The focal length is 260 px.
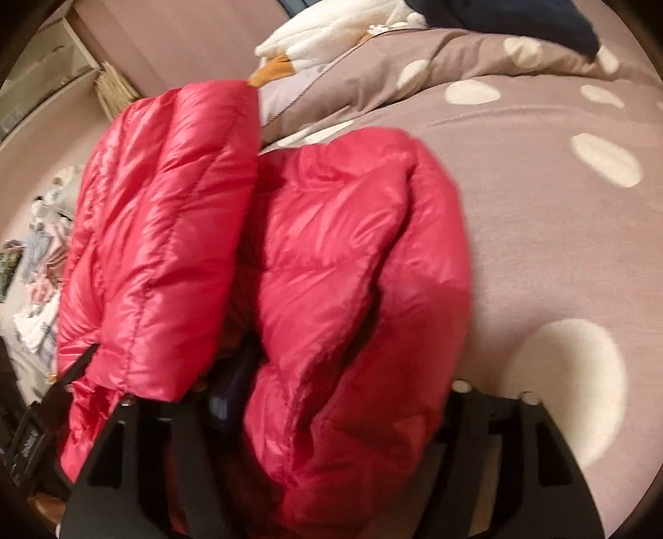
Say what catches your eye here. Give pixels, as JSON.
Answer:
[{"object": "bed cover", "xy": [538, 248]}]

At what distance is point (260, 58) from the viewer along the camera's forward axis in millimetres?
838

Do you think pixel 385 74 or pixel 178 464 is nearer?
pixel 178 464

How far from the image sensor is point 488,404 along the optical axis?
6.4 cm

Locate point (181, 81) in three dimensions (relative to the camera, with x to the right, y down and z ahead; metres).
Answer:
(-0.811, -1.024, 0.900)

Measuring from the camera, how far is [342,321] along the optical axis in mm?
70

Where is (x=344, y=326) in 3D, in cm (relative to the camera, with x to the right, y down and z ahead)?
(0.4, 1.5, 7.0)

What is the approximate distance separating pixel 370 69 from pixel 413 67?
0.052 metres

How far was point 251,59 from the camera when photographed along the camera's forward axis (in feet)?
2.762

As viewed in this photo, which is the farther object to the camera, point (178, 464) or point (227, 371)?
point (227, 371)

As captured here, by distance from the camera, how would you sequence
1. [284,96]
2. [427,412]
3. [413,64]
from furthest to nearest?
[284,96]
[413,64]
[427,412]

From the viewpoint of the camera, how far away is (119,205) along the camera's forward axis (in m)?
0.091

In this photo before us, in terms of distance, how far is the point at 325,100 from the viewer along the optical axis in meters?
0.269

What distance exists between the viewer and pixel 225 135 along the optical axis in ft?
0.312

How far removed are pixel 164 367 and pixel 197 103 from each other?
0.124 metres

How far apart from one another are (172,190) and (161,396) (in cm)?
7.6

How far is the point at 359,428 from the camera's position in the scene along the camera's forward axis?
0.059 meters

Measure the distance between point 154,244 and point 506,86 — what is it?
1.051 ft
